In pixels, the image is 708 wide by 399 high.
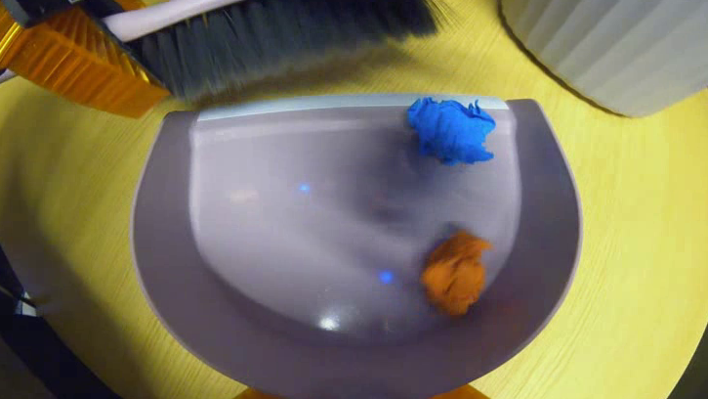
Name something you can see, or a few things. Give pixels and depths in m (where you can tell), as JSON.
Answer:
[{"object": "white ribbed garbage bin", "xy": [620, 28]}, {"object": "pale lilac plastic dustpan", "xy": [278, 253], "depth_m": 0.149}, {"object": "round yellow wood-grain tabletop", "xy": [640, 253]}]

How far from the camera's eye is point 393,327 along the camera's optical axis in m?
0.137

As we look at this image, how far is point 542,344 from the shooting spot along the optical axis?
150 millimetres

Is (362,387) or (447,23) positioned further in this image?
(447,23)

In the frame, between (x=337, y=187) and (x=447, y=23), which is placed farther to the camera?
(x=447, y=23)

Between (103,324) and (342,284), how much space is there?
0.624ft

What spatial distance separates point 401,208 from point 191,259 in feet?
0.358

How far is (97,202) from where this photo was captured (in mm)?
180

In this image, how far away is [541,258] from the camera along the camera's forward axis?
0.117 m

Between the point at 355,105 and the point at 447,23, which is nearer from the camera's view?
the point at 355,105

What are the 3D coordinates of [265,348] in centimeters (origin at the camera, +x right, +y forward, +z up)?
(-3.9, 11.6, -7.2)

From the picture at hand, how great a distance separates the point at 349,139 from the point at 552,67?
0.602ft

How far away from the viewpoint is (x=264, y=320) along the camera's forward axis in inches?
5.33

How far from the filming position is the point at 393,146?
16.0 cm

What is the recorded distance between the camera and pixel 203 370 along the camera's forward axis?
0.492 ft

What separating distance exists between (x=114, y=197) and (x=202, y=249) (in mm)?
110

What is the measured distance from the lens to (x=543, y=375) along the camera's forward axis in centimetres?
14.3

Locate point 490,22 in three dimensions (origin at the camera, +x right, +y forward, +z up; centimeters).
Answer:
(11.9, 21.7, 18.2)
